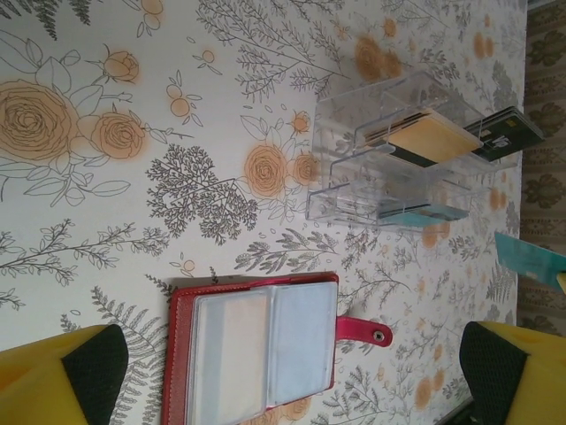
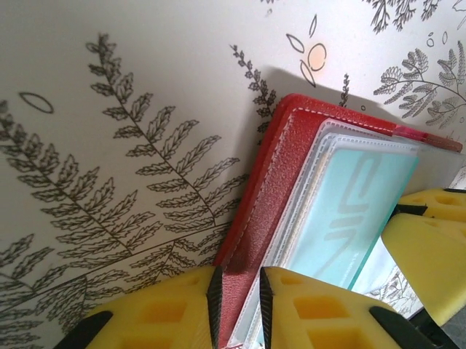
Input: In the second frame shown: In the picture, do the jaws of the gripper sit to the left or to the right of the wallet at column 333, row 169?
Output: Left.
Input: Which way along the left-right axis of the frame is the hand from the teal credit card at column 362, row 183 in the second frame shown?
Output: Left.
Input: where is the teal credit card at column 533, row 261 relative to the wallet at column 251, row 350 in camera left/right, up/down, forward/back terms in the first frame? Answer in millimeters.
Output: Right by 210 mm, then up by 63 mm, then forward by 6 mm.
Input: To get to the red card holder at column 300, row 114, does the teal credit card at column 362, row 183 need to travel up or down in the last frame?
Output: Up.
